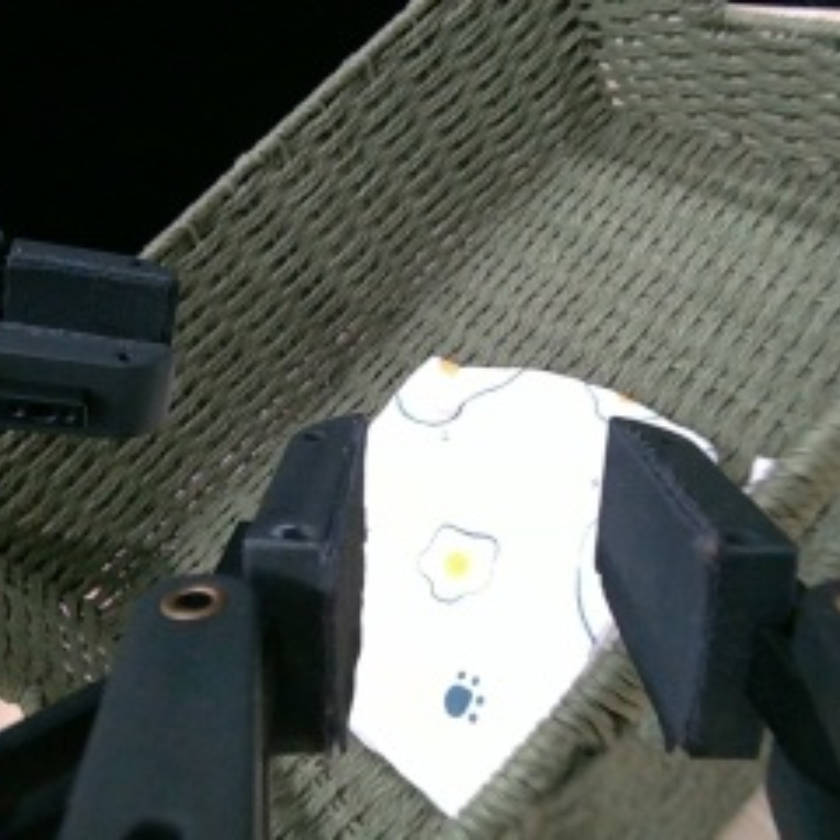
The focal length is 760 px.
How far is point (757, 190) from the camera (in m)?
0.34
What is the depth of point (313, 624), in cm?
7.2
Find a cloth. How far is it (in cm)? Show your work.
Location: (474, 579)
Endpoints: (367, 747), (577, 379)
Span in pixels = √((577 − 367)² + (747 − 379)²) = 424 px
Actual span ≈ 15.2 cm
Depth = focal length × actual span ÷ span in pixels = 760 × 15.2 ÷ 424 = 27.2 cm
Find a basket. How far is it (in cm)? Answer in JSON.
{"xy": [754, 106], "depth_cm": 33.3}
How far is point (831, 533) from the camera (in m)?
0.18
